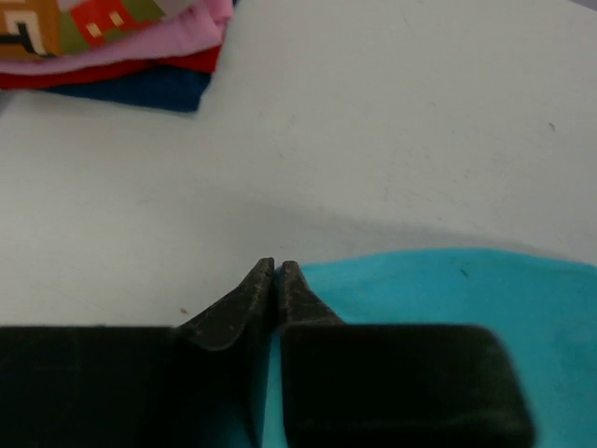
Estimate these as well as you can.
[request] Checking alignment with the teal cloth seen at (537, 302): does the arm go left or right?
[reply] Right.
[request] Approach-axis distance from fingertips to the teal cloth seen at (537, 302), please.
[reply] 7.3 cm.
